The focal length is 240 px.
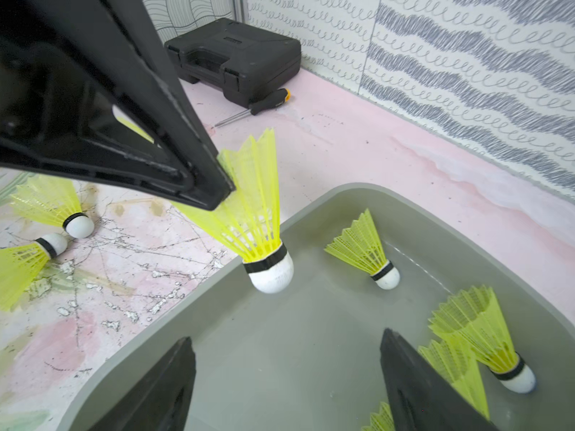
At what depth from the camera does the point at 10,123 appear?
0.075 meters

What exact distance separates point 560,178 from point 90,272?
668 mm

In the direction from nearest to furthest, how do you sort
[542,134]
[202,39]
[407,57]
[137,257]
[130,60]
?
[130,60]
[137,257]
[542,134]
[407,57]
[202,39]

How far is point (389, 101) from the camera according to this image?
49.8 cm

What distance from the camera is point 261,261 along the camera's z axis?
0.413 ft

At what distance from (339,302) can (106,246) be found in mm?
287

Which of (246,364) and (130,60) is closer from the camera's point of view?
(130,60)

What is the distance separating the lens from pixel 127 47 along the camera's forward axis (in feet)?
0.233

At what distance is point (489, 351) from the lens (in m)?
0.207

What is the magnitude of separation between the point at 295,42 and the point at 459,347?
0.539 meters

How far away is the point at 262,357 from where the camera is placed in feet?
0.760

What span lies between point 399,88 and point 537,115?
0.212 meters

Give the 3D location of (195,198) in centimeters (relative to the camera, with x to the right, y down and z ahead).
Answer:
(-3.8, -0.7, 10.0)

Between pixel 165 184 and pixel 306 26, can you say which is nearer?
pixel 165 184

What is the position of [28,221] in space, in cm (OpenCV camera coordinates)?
(-34.4, 0.8, 31.7)

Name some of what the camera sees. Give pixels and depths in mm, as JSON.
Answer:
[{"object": "screwdriver", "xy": [261, 104], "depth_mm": 450}]

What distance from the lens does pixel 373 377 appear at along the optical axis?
0.225 metres

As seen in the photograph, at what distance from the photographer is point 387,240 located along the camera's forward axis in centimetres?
29.8
